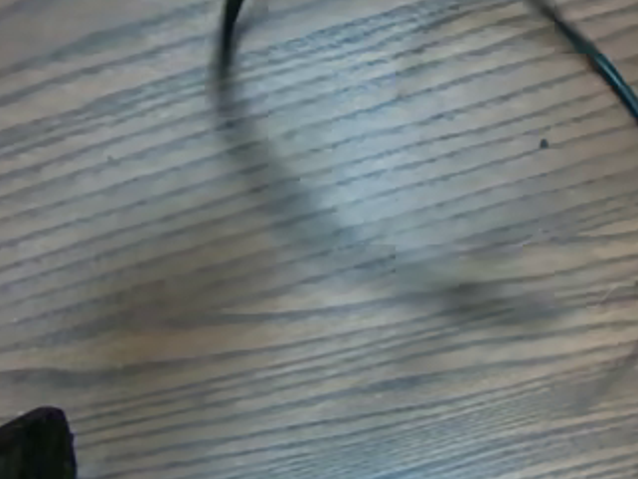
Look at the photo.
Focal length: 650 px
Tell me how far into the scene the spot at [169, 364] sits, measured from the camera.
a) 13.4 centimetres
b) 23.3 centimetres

b)

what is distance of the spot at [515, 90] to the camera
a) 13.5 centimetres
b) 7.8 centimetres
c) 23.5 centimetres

c)

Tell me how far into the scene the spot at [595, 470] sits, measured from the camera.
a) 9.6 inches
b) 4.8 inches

a)

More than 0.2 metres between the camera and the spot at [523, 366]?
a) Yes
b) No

a)

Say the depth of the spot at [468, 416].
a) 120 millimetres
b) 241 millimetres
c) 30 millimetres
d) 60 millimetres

b)

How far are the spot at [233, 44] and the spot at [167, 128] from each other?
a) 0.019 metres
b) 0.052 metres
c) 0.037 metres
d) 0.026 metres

c)

